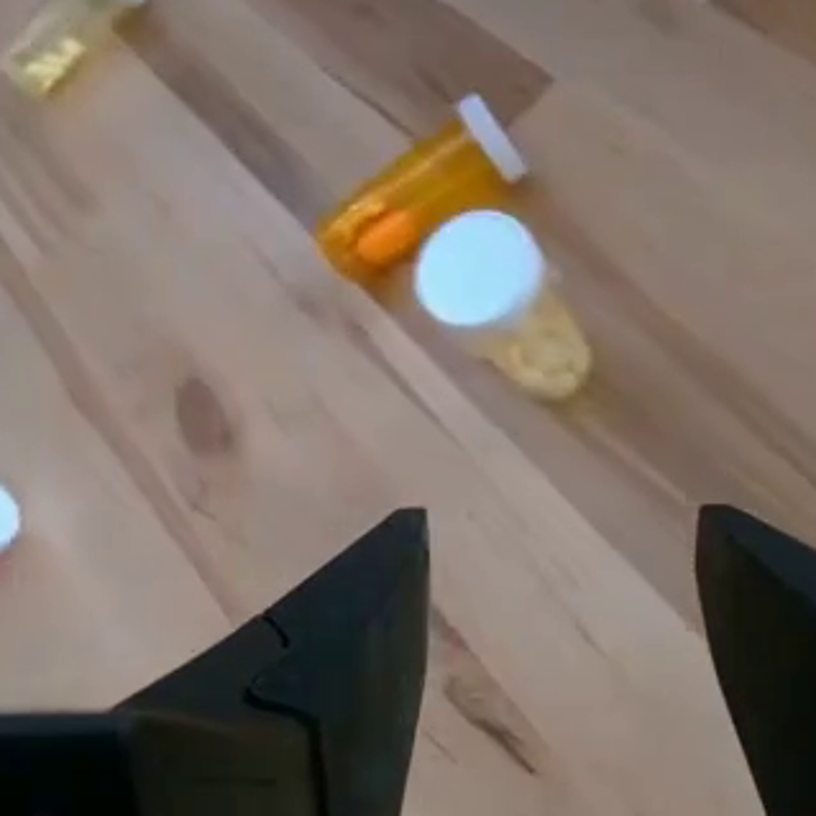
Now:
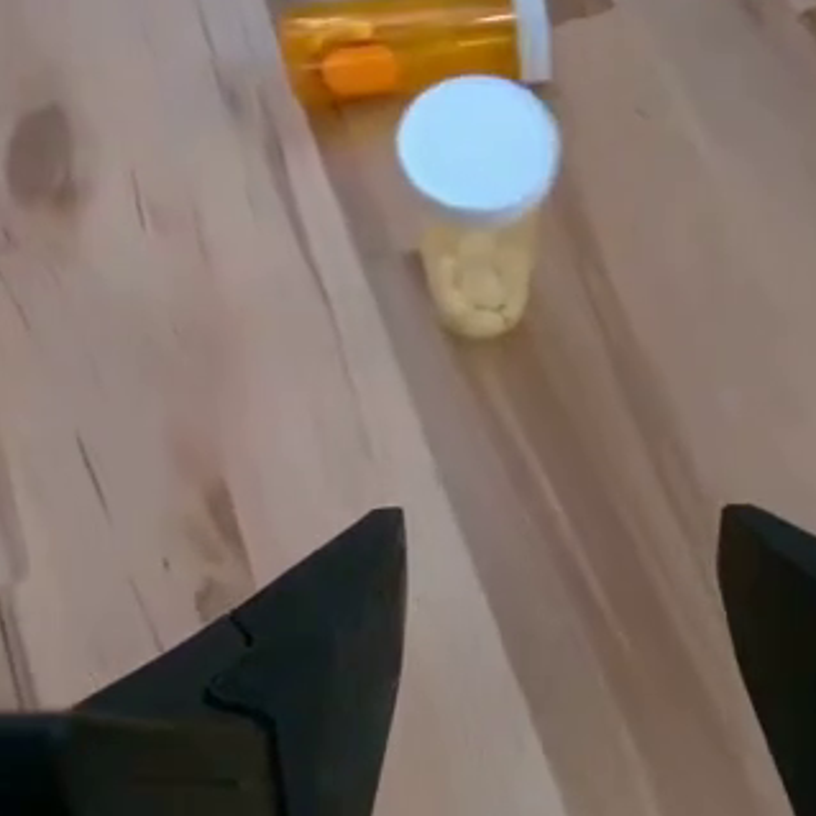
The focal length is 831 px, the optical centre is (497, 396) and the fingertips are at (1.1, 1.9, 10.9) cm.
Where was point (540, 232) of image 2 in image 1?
[567, 296]
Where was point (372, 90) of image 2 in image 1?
[402, 247]
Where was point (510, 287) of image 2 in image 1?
[569, 345]
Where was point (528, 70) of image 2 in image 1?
[508, 173]
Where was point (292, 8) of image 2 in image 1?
[320, 217]
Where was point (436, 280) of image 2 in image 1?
[510, 367]
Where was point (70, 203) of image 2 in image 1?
[232, 440]
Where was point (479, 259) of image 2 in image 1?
[535, 335]
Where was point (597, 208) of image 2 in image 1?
[614, 247]
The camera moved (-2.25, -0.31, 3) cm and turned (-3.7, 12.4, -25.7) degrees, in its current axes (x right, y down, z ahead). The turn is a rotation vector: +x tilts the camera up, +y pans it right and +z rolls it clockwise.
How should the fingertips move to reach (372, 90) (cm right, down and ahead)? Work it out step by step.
Same point in image 1: (402, 247)
Lens distortion: small
Without the rotation = (402, 247) rotated by (3.7, -12.4, 25.7) degrees = (308, 116)
Parallax in x = 308 − 372 = -64 px
Pixels from centre = 308 − 497 = -189 px
Depth = (focal length × move right − pixels from centre × move ahead) ÷ parallax = (831 × (-2.25) − (-189) × 3) ÷ (-64) = (-1869.75 − (-567)) ÷ (-64) = -1302.75 ÷ (-64) = 20.4 cm
Right of the camera = (x − centre x) × depth ÷ focal length = (372 − 497) × 20.4 ÷ 831 = -3.1 cm
Down from the camera = (y − centre y) × depth ÷ focal length = (90 − 396) × 20.4 ÷ 831 = -7.5 cm
Offset = (right, down, depth) − fingertips = (-3.1, -7.5, 20.4) − (1.1, 1.9, 10.9) = (-4.2, -9.4, 9.5) cm
Between the fingers? no
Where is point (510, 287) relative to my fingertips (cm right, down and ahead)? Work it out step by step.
Same point in image 1: (569, 345)
Lens distortion: small
Without the rotation = (569, 345) rotated by (3.7, -12.4, 25.7) degrees = (421, 289)
Parallax in x = 421 − 510 = -89 px
Pixels from centre = 421 − 497 = -76 px
Depth = (focal length × move right − pixels from centre × move ahead) ÷ parallax = (831 × (-2.25) − (-76) × 3) ÷ (-89) = (-1869.75 − (-228)) ÷ (-89) = -1641.75 ÷ (-89) = 18.4 cm
Right of the camera = (x − centre x) × depth ÷ focal length = (510 − 497) × 18.4 ÷ 831 = 0.3 cm
Down from the camera = (y − centre y) × depth ÷ focal length = (287 − 396) × 18.4 ÷ 831 = -2.4 cm
Offset = (right, down, depth) − fingertips = (0.3, -2.4, 18.4) − (1.1, 1.9, 10.9) = (-0.8, -4.3, 7.5) cm
Between the fingers? no
